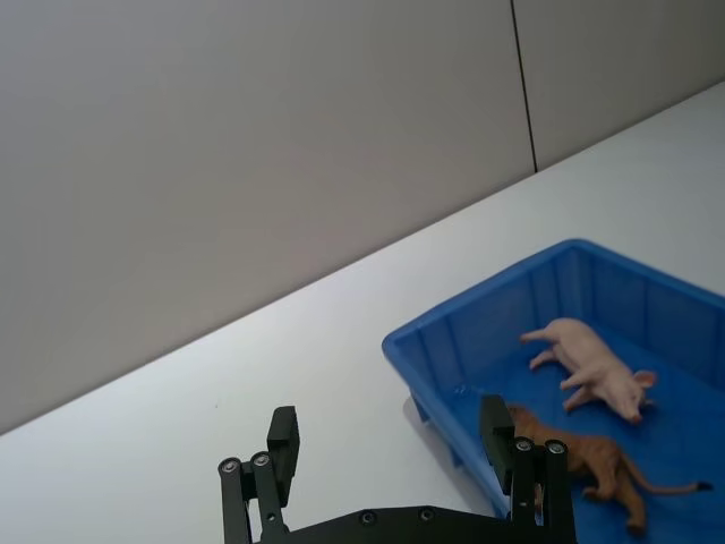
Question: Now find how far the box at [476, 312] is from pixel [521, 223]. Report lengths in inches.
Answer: 9.6

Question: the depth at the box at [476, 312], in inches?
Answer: 12.7

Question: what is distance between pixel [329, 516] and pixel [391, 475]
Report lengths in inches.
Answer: 1.9

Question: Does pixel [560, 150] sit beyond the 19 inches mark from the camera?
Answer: yes

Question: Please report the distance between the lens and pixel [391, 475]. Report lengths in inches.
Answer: 11.8

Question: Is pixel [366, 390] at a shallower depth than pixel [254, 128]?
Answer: yes

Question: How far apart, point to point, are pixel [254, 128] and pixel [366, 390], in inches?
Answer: 11.7

